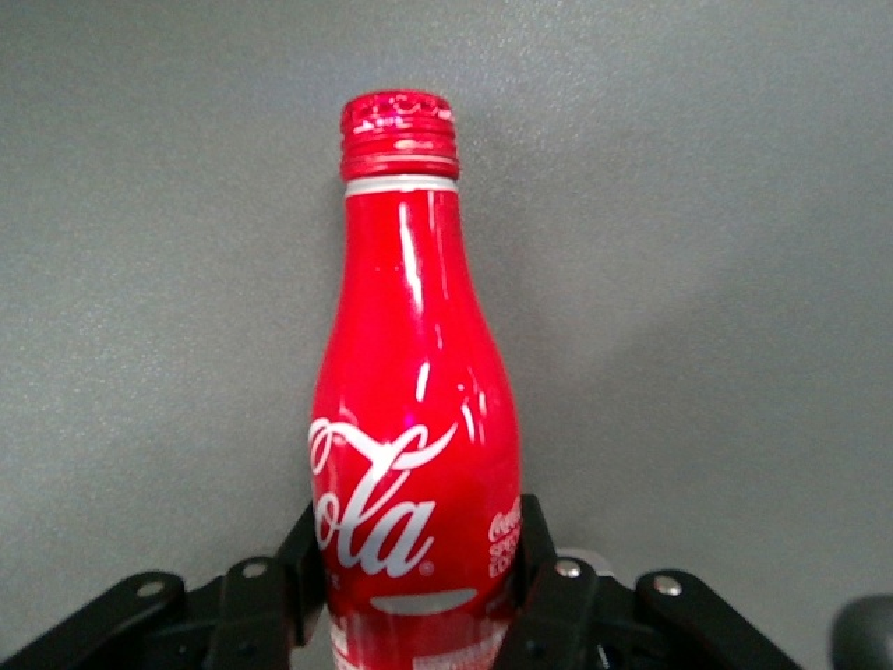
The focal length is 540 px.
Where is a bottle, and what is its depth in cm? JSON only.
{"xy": [413, 422], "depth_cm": 10.7}
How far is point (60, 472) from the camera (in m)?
0.150
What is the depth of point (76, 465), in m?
0.150
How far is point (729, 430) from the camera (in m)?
0.167
